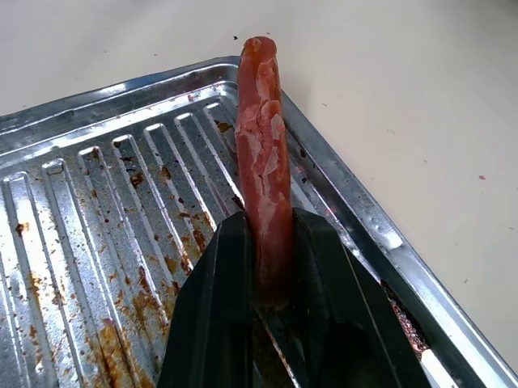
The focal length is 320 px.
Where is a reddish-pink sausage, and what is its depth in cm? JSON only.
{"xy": [264, 137], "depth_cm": 9.9}
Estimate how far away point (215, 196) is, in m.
0.122
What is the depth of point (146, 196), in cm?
12.2
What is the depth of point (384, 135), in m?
0.144
